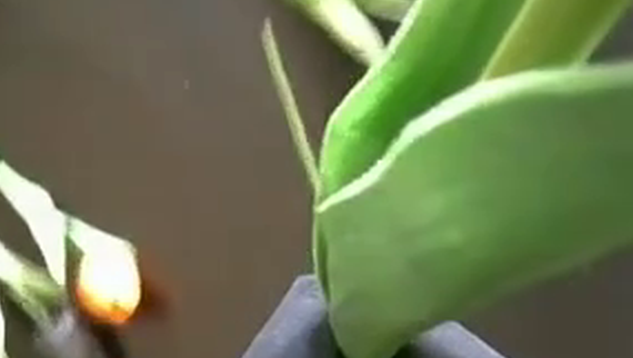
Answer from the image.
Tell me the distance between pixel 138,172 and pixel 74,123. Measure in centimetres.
6.0cm
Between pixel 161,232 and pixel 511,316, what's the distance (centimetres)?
22.1cm
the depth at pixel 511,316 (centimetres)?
41.5cm
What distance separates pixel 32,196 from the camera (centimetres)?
47.7cm
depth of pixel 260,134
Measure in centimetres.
46.0cm
